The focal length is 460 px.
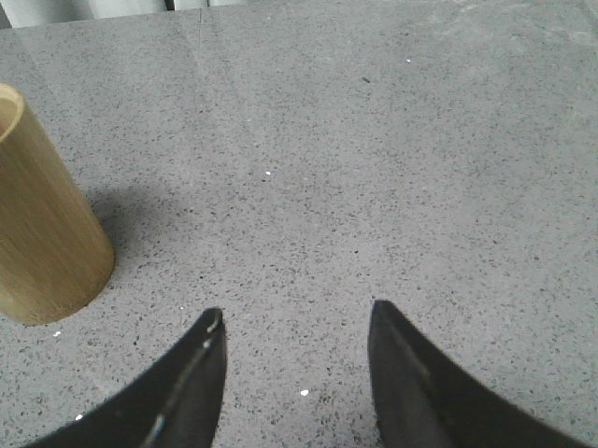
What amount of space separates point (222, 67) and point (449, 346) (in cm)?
35.2

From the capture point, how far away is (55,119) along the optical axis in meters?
0.44

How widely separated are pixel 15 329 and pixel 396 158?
29.7cm

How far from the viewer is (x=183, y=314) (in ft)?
0.97

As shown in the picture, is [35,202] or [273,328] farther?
[273,328]

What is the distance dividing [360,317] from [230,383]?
0.284ft

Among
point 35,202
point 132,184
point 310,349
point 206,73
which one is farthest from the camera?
point 206,73

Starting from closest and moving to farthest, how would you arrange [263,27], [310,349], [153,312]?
[310,349], [153,312], [263,27]

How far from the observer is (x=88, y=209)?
0.957ft

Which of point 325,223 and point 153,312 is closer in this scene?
point 153,312

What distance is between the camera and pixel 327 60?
47.6 centimetres

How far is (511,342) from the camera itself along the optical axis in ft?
0.88

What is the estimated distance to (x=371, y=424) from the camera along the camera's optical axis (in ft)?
0.81

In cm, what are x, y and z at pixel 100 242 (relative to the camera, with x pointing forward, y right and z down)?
(30.2, -12.8, 1.9)

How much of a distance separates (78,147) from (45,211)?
0.597ft

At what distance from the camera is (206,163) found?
1.266 feet

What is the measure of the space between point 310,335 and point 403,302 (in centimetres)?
6.2

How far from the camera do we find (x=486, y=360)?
26.3 centimetres

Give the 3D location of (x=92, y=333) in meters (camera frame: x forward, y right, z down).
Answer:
(0.289, -0.127, 0.075)

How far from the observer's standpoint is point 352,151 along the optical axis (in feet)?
1.26

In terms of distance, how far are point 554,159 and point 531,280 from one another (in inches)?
4.77

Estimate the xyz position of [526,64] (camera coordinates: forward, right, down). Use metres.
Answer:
(0.447, 0.222, -0.143)
